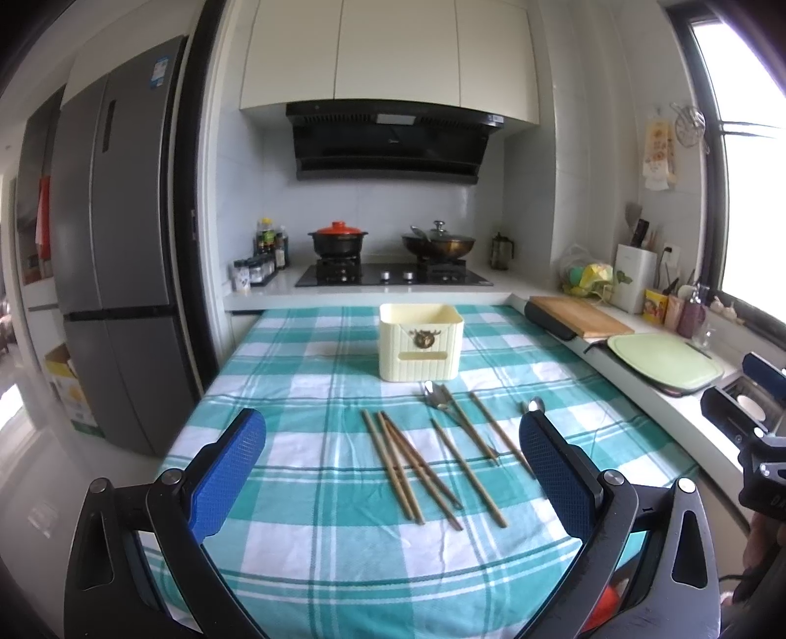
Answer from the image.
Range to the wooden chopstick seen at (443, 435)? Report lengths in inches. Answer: 17.8in
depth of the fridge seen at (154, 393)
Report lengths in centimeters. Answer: 97.2cm
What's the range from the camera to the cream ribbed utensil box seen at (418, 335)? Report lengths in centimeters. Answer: 57.1cm
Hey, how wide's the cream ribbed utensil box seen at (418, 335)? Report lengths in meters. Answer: 0.160m
